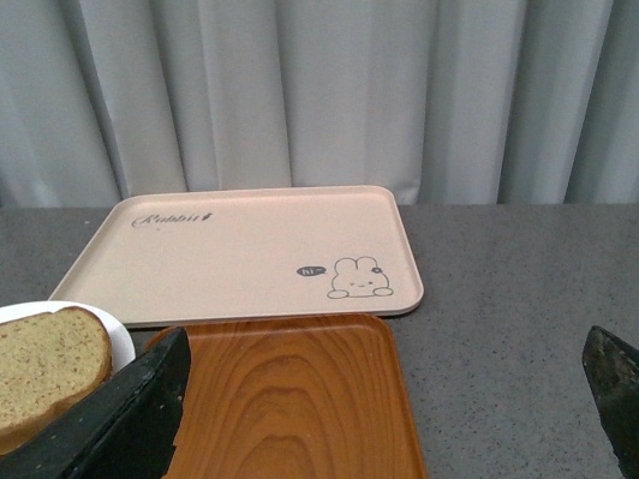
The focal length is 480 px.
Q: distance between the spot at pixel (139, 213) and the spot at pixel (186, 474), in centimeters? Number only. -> 41.0
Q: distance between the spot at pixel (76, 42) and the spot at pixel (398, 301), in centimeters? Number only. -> 48.6
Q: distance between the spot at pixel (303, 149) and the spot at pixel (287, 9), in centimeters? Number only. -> 17.7
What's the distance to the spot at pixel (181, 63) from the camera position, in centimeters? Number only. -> 58.6
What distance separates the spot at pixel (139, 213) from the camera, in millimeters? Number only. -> 660
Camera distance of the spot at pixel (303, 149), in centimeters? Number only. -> 64.7
